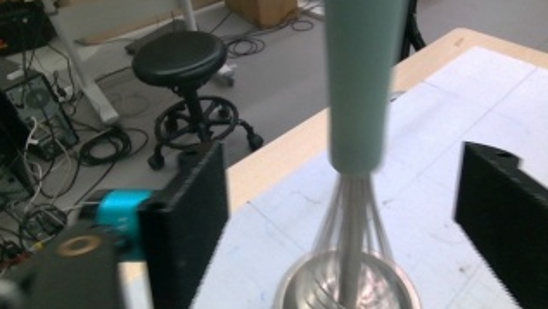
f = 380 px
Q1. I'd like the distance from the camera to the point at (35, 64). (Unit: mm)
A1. 2215

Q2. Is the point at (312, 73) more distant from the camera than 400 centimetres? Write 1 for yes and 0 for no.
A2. 0

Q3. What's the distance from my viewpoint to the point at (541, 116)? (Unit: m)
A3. 0.57

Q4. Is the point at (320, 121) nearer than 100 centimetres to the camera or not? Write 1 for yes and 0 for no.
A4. 1

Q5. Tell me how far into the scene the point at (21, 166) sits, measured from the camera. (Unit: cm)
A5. 141

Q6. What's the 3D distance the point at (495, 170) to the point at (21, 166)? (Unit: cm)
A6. 163

